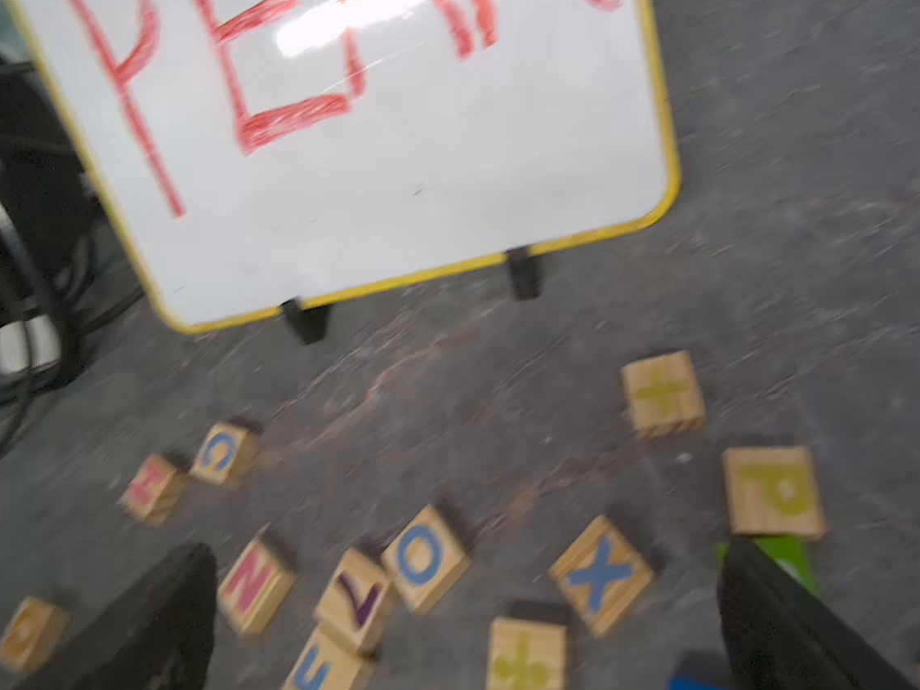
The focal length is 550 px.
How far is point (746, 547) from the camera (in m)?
0.090
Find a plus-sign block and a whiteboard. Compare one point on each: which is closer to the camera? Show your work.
Plus-sign block: pixel (526, 664), depth ≈ 21.5 cm
Whiteboard: pixel (472, 143), depth ≈ 30.0 cm
Depths: 21.5 < 30.0
Closer: plus-sign block
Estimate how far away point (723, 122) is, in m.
0.332
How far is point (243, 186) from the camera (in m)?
0.340
